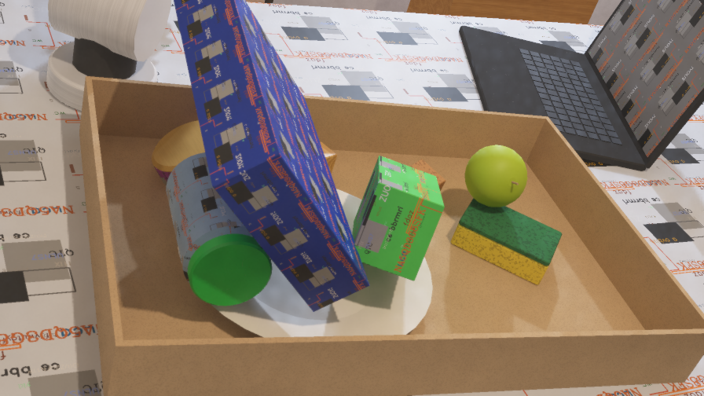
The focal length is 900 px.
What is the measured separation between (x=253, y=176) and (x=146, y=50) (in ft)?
1.390

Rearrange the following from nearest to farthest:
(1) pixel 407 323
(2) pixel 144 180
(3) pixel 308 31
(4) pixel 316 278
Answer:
1. (4) pixel 316 278
2. (1) pixel 407 323
3. (2) pixel 144 180
4. (3) pixel 308 31

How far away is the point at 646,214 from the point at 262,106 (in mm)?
689

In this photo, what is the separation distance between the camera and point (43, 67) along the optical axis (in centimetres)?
111.6

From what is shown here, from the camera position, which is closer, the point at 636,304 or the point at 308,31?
the point at 636,304

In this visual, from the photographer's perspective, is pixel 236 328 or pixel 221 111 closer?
pixel 221 111

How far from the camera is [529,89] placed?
141.7 centimetres

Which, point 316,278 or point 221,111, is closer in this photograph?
point 221,111

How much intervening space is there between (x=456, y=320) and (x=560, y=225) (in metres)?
0.273

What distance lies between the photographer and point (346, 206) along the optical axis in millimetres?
1020

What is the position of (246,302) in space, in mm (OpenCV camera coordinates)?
(-101, 99, 860)

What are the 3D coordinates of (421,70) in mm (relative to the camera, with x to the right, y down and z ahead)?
(108, -198, 1397)

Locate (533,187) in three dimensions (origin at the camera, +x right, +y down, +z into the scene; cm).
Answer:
(24.2, -1.4, 119.6)

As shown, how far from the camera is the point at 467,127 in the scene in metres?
1.176

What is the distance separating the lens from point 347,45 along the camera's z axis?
4.587 ft

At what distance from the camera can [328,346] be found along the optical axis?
0.760 metres

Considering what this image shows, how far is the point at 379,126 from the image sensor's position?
3.723 ft

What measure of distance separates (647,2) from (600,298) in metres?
0.640

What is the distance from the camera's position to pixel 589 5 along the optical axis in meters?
2.526

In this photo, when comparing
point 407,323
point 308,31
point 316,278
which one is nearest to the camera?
point 316,278

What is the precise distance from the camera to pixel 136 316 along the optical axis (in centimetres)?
81.9

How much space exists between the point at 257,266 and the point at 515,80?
2.485ft

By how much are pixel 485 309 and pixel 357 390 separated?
8.40 inches
